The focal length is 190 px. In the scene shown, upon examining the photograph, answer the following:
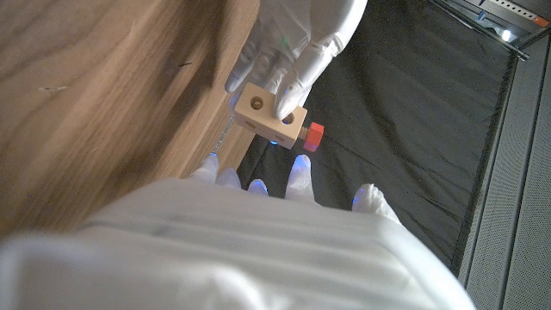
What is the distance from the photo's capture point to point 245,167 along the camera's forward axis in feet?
2.125

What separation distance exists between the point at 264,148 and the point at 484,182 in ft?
2.732

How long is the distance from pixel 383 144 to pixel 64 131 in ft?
2.601

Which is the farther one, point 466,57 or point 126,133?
point 466,57

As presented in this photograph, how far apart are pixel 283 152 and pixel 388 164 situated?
38.9 centimetres

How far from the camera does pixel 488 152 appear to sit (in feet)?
2.442

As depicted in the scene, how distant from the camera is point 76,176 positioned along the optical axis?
15.4cm

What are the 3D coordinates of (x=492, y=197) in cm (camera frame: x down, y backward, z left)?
(20.7, -118.8, -132.1)

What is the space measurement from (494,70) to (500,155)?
2.408 ft

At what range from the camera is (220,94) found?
0.314 m

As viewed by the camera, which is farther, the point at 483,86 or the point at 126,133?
the point at 483,86

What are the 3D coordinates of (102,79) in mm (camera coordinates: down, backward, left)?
(-56, -141, 130)

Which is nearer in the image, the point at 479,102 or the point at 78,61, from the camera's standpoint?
the point at 78,61

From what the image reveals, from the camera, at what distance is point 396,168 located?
702mm

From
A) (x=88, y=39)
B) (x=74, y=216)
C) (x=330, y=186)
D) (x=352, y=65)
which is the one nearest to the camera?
(x=88, y=39)

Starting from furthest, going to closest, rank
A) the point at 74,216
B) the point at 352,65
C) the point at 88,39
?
the point at 352,65, the point at 74,216, the point at 88,39

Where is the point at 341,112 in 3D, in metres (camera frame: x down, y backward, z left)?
(-0.171, -0.720, -0.234)

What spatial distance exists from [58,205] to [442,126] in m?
1.019

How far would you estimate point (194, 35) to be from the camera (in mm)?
205

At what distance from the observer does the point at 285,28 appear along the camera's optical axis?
0.640ft

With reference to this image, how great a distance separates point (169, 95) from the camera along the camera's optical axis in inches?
8.20

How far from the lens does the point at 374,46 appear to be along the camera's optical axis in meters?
0.781

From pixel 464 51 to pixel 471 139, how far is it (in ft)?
1.194
